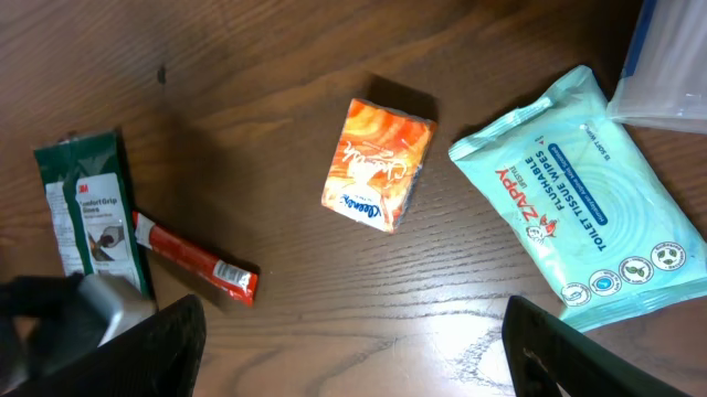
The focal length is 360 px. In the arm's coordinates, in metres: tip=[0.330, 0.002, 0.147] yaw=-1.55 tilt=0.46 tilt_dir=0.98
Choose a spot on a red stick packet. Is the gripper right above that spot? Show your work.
Red stick packet: at (227, 276)
Spot straight below the gripper: (440, 212)
Offset right in the image ≈ -0.179 m
Offset up in the image ≈ -0.071 m
Image right, in the arm's axes = (cos(yaw), sin(yaw)) = (cos(-1.55), sin(-1.55)) = (0.021, -1.000)
Image up, in the arm's axes = (-sin(yaw), cos(yaw)) = (1.000, 0.021)
Move = offset right × image right + offset up × image up = -0.179 × (0.021, -1.000) + (-0.071) × (1.000, 0.021) = (-0.075, 0.178) m
Goal = tip + move = (0.330, 0.002) + (-0.075, 0.178) = (0.255, 0.180) m
Distance to move = √((-0.075)² + 0.178²) = 0.193 m
Lined up (within 0.02 m)? 0.193 ≥ 0.02, so no
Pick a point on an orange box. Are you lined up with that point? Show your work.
Orange box: at (377, 164)
Spot straight below the gripper: (440, 212)
Offset right in the image ≈ -0.034 m
Offset up in the image ≈ 0.033 m
Image right, in the arm's axes = (cos(yaw), sin(yaw)) = (cos(-1.55), sin(-1.55)) = (0.021, -1.000)
Image up, in the arm's axes = (-sin(yaw), cos(yaw)) = (1.000, 0.021)
Move = offset right × image right + offset up × image up = -0.034 × (0.021, -1.000) + 0.033 × (1.000, 0.021) = (0.032, 0.035) m
Goal = tip + move = (0.330, 0.002) + (0.032, 0.035) = (0.362, 0.037) m
Distance to move = √(0.032² + 0.035²) = 0.047 m
Lined up (within 0.02 m)? 0.047 ≥ 0.02, so no
